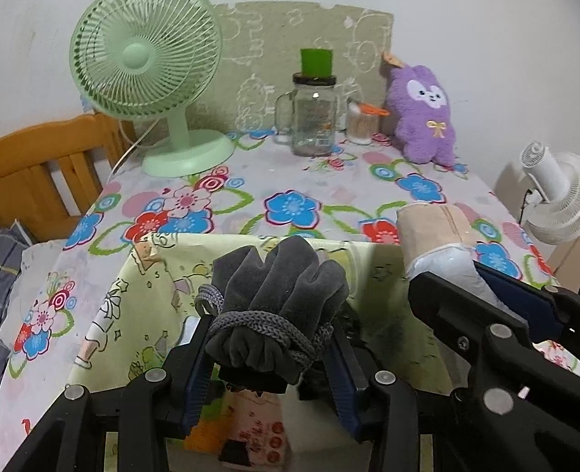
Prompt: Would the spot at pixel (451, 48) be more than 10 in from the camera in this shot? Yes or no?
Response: Yes

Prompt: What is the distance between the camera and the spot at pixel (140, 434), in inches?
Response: 1.8 in

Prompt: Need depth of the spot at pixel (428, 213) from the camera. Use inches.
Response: 4.7 in

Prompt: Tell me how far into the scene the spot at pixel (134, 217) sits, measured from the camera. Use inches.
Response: 13.8 in

